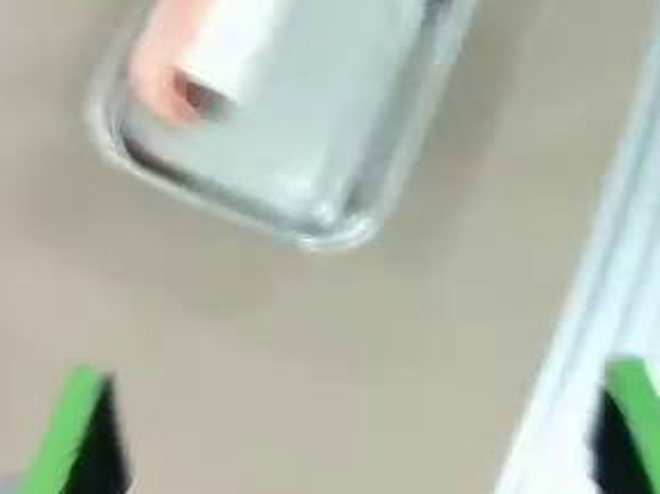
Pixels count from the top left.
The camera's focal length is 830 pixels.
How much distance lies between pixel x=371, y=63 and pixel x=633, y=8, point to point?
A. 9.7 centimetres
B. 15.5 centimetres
B.
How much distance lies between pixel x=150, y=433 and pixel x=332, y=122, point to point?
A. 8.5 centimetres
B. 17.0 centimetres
B.
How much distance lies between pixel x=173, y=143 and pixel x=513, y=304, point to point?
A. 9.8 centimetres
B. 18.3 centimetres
B.
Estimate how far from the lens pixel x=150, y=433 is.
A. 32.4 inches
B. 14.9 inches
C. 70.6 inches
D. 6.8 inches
B.
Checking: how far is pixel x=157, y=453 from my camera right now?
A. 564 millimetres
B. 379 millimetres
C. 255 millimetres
B.
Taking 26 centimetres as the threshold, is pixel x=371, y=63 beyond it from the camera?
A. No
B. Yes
B.
